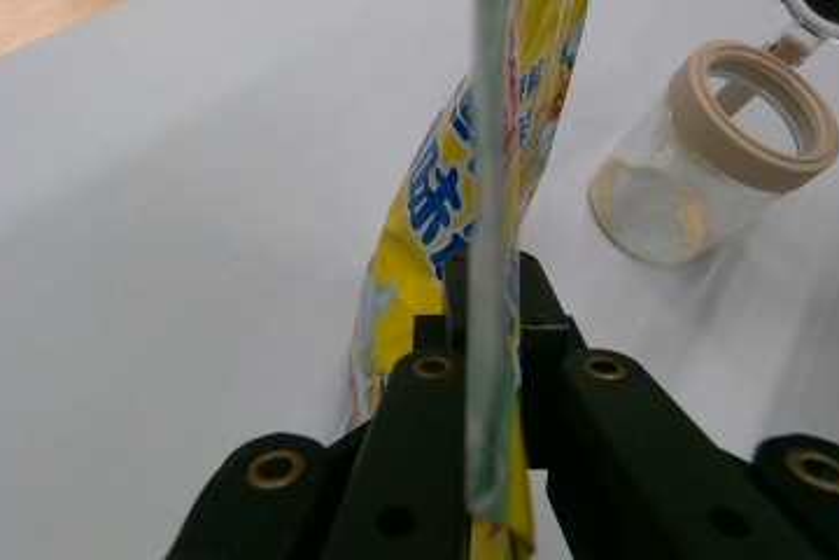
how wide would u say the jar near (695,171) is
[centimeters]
7.2 cm

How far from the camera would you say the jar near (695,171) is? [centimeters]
23.2 cm

